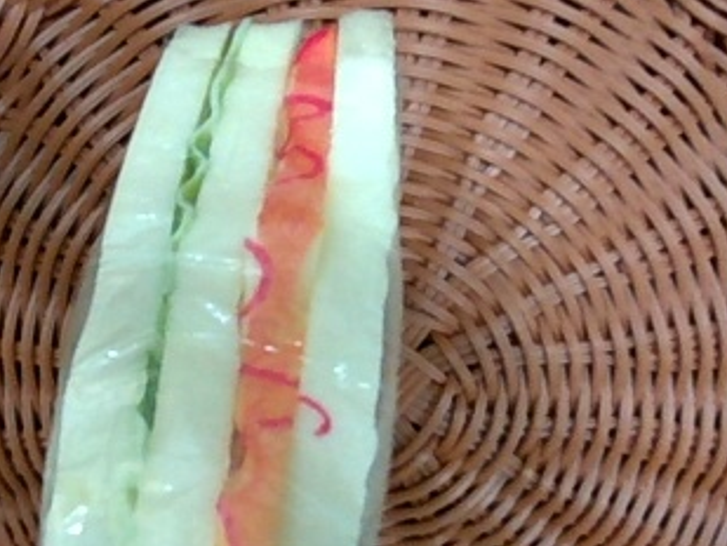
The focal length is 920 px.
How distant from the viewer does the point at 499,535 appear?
0.232 metres

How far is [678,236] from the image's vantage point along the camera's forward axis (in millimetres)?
214

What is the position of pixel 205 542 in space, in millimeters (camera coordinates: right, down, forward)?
(-22, 38, 127)

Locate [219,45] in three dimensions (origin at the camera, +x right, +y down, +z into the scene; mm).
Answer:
(-27, -42, 168)

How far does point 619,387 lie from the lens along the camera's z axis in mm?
220

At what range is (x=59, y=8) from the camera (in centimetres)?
20.1

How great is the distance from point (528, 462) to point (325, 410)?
10.5 centimetres

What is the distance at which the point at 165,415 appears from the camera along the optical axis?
134 mm

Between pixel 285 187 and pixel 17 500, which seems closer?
pixel 285 187

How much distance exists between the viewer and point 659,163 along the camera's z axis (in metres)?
0.212

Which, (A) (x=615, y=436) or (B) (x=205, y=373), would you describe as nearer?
(B) (x=205, y=373)

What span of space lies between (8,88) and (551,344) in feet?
0.464

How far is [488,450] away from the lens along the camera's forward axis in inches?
8.94

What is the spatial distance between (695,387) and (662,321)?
20 millimetres

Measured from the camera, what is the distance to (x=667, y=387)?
0.219m

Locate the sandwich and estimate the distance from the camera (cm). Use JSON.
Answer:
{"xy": [219, 483], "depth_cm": 13.1}

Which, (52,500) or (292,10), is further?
(292,10)

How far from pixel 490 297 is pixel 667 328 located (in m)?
0.040
